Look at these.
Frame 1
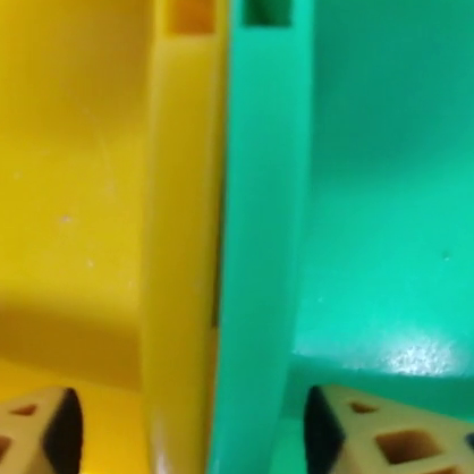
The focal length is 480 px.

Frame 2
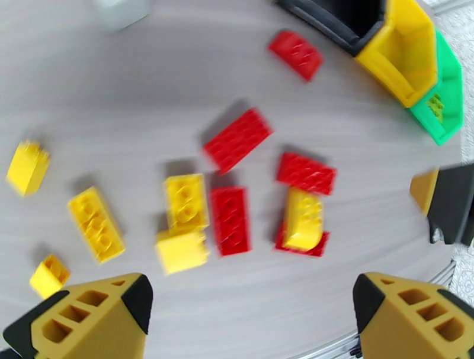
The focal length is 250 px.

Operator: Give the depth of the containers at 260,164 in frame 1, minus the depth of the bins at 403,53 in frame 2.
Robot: -26.7 cm
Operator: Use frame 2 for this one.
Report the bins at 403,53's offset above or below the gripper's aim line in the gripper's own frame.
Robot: up by 12.4 cm
